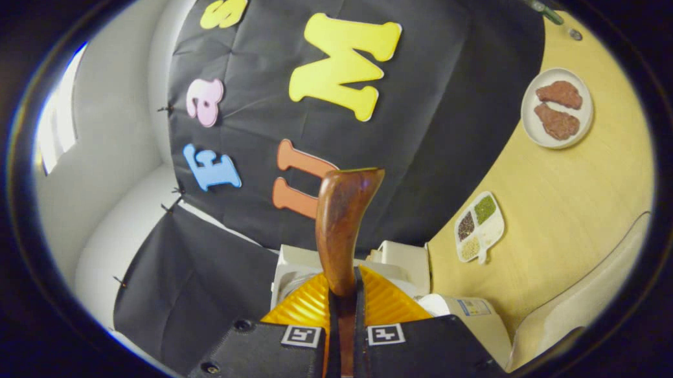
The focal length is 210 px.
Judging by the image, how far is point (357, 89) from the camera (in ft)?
1.688

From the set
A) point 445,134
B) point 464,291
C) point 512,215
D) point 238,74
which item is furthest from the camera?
point 238,74

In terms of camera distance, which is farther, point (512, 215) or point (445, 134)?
point (445, 134)

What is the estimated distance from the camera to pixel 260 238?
36.24 inches

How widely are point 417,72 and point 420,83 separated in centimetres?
3.6

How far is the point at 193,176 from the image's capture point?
2.841ft

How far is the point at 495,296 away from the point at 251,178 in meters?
0.875

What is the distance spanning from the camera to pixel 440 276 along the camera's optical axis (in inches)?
20.15

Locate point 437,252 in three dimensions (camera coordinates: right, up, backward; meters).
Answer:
(0.327, -0.236, -0.593)

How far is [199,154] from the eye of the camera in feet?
2.585

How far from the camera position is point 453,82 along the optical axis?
41.0 cm

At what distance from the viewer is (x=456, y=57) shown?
0.364 m

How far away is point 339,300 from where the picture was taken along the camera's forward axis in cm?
10.1

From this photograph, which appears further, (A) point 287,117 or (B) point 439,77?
(A) point 287,117

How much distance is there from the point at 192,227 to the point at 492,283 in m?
1.246

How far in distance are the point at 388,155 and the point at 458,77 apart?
0.330 m

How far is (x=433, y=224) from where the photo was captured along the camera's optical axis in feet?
2.137

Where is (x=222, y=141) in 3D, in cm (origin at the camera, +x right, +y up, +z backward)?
(-45.6, 21.2, -72.1)

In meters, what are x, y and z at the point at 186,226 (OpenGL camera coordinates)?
(-0.810, -0.236, -0.890)

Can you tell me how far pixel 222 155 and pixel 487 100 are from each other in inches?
37.54

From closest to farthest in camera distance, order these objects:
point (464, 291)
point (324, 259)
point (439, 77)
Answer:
point (324, 259) < point (464, 291) < point (439, 77)

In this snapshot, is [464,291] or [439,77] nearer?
[464,291]

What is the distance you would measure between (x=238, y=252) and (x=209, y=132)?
0.624 meters
